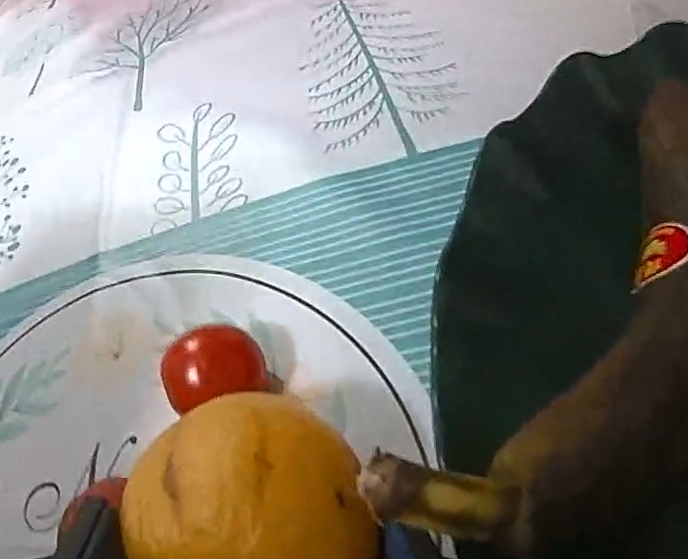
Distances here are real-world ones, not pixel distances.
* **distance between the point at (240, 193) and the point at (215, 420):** 118 millimeters
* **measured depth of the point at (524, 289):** 138 millimeters
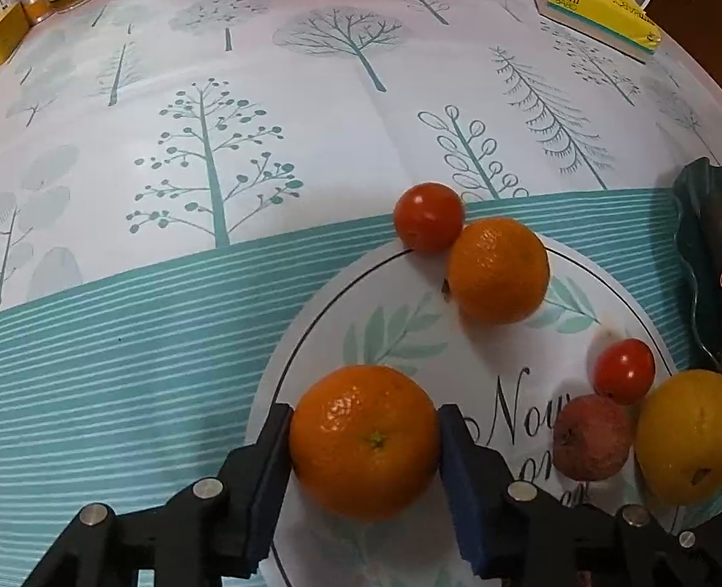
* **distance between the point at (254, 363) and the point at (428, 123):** 152 millimeters
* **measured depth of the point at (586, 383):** 144 millimeters
